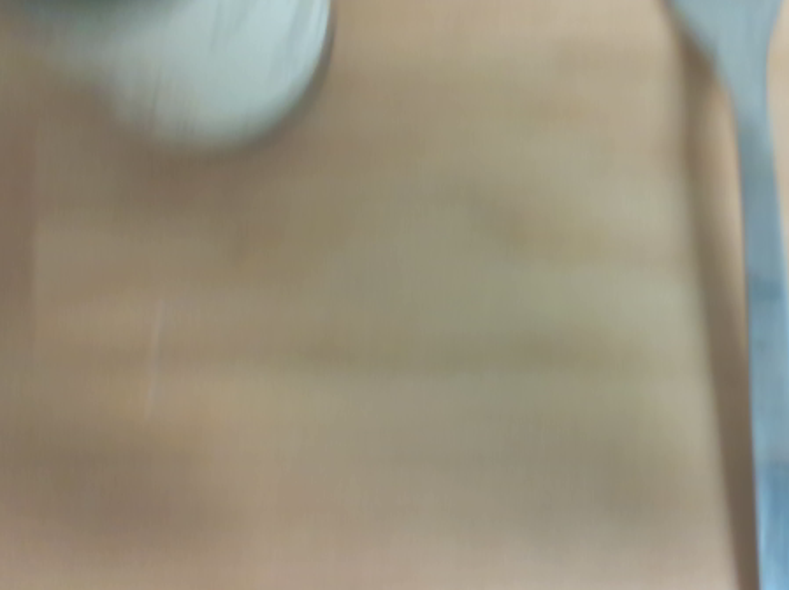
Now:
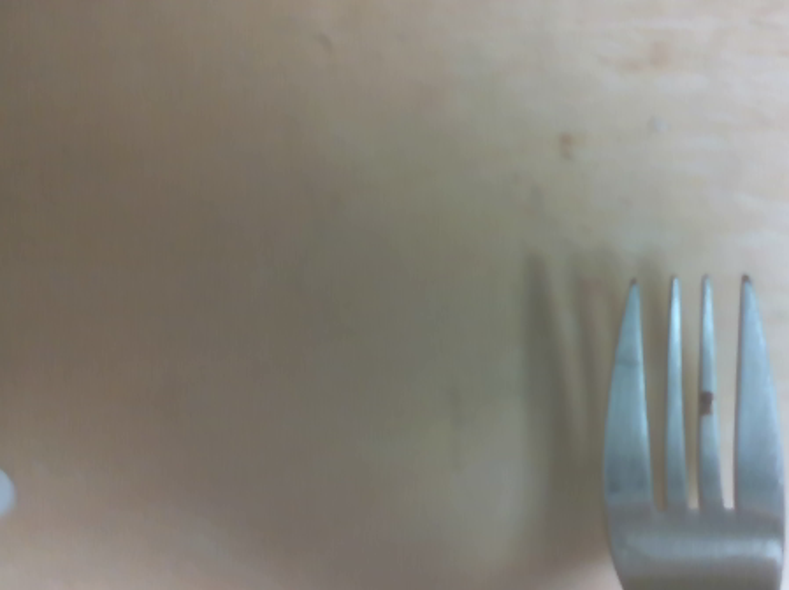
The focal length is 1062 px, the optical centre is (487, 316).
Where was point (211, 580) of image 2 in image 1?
out of view
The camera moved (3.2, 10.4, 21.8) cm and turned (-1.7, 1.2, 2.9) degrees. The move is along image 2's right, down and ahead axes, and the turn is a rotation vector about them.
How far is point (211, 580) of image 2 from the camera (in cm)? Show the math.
Same point in image 1: out of view, so can't triangulate
Depth by eye ≈ 17.7 cm
